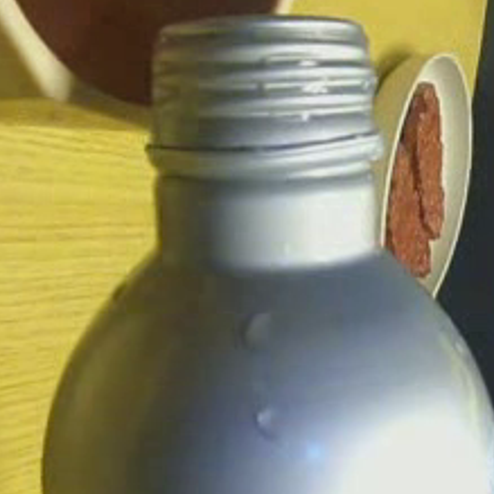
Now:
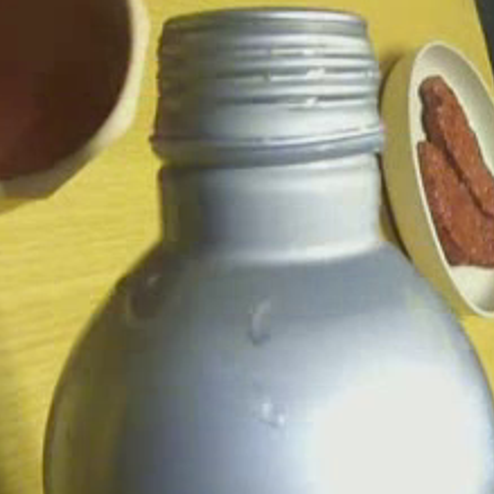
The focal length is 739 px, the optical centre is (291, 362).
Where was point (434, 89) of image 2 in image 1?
[424, 95]
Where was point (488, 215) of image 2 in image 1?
[426, 227]
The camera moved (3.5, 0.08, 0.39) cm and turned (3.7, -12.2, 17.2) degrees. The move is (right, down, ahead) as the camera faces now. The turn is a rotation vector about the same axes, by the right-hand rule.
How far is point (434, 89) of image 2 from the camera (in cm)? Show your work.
Match in image 1: (424, 95)
Lens distortion: too large to triangulate
Estimated depth ≈ 48.7 cm
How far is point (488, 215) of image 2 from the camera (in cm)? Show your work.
Match in image 1: (426, 227)
Lens distortion: too large to triangulate
Estimated depth ≈ 52.8 cm
